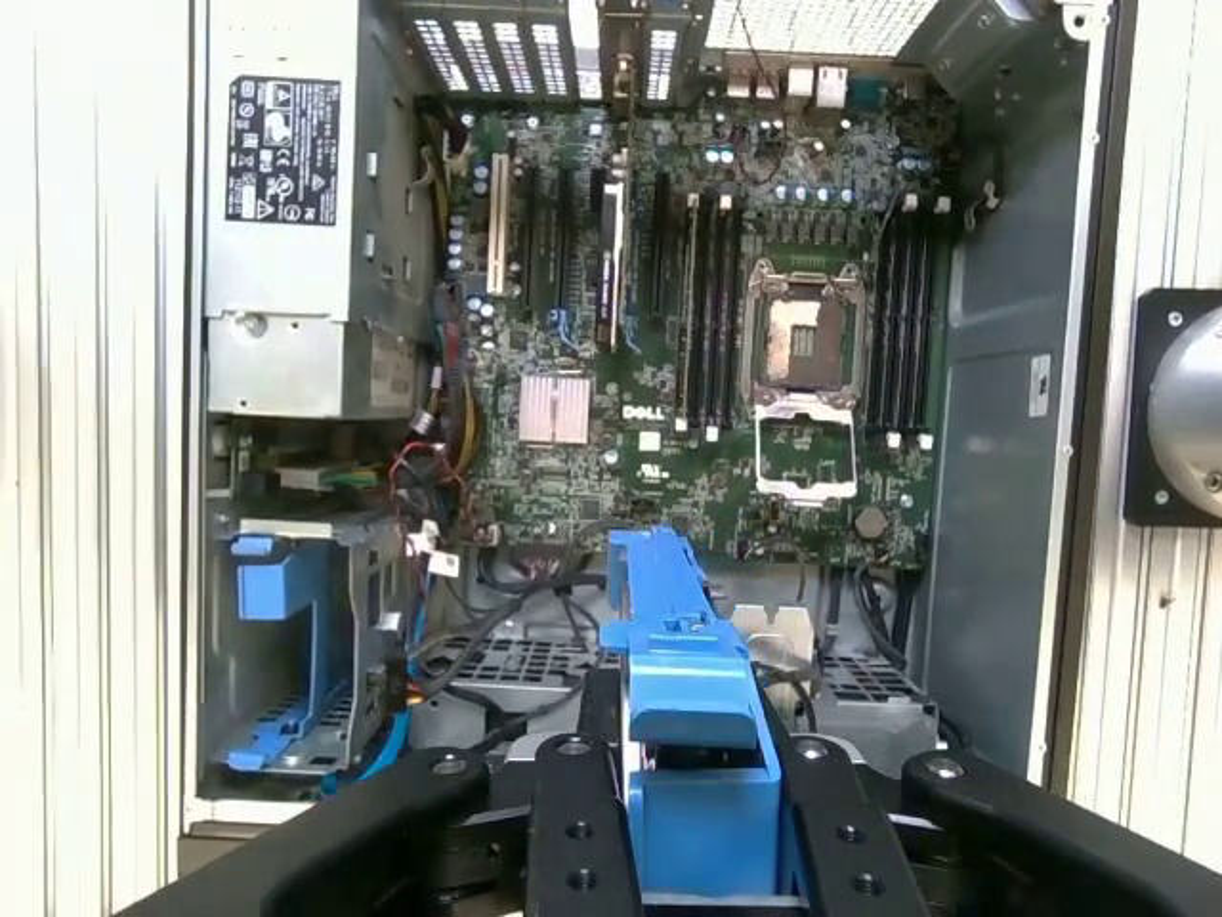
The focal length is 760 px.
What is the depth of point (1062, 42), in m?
0.351
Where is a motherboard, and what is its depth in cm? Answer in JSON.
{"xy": [707, 287], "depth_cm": 49.0}
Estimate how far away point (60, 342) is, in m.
0.524
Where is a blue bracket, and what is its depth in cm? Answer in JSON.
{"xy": [701, 822], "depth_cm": 10.5}
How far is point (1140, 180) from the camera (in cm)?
51.3
